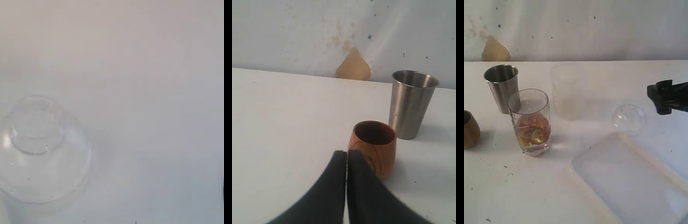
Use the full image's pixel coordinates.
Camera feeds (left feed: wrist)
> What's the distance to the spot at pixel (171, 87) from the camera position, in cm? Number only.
40.5
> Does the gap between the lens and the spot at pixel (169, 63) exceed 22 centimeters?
yes
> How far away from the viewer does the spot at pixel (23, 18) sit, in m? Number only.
0.451
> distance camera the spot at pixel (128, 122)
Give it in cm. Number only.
37.3
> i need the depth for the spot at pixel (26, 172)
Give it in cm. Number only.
32.5
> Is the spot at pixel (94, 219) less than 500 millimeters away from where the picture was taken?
yes
